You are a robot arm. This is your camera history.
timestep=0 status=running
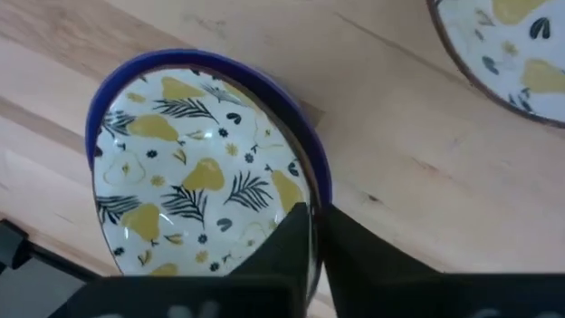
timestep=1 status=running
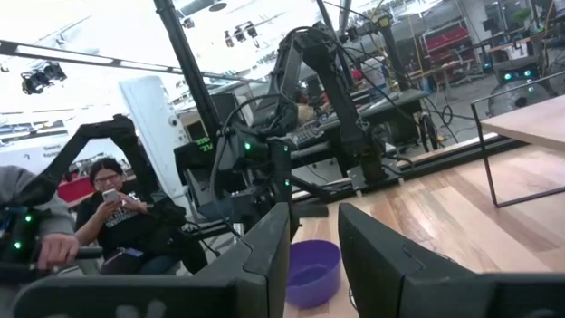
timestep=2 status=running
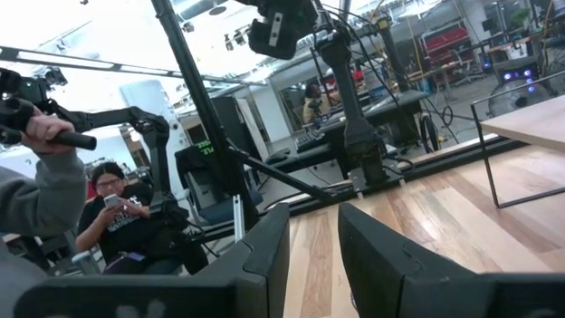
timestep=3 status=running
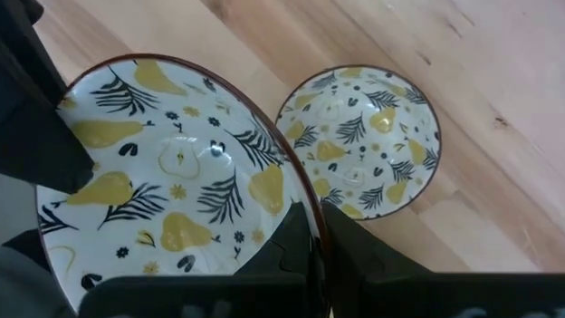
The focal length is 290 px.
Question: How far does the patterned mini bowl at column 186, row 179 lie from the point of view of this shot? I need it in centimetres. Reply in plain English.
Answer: The patterned mini bowl at column 186, row 179 has a depth from the camera of 13.9 cm.

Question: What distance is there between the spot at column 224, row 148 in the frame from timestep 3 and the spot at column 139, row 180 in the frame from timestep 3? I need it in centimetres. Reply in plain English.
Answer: The estimated distance from the spot at column 139, row 180 in the frame from timestep 3 to the spot at column 224, row 148 in the frame from timestep 3 is 4.8 cm.

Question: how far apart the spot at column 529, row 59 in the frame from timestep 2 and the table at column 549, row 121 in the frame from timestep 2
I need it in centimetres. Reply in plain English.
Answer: Between the spot at column 529, row 59 in the frame from timestep 2 and the table at column 549, row 121 in the frame from timestep 2, the distance is 416.3 cm.

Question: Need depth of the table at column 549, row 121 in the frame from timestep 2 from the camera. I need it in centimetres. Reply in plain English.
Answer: Seen from the camera, the table at column 549, row 121 in the frame from timestep 2 lies at a depth of 34.6 cm.

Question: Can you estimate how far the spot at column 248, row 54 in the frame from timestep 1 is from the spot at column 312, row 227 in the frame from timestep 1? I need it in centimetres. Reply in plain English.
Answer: The direct distance between the spot at column 312, row 227 in the frame from timestep 1 and the spot at column 248, row 54 in the frame from timestep 1 works out to 400.5 cm.

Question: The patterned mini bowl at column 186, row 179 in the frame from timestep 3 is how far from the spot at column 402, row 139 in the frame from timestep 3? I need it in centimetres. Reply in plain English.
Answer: The real-world distance between the spot at column 402, row 139 in the frame from timestep 3 and the patterned mini bowl at column 186, row 179 in the frame from timestep 3 is approximately 17.3 cm.

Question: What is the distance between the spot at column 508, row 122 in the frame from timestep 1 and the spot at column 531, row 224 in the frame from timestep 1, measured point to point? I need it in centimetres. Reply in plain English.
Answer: The direct distance between the spot at column 508, row 122 in the frame from timestep 1 and the spot at column 531, row 224 in the frame from timestep 1 works out to 14.8 cm.

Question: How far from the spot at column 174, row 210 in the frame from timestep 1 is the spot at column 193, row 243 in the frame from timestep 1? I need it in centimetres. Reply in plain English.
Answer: Between the spot at column 193, row 243 in the frame from timestep 1 and the spot at column 174, row 210 in the frame from timestep 1, the distance is 11.5 cm.

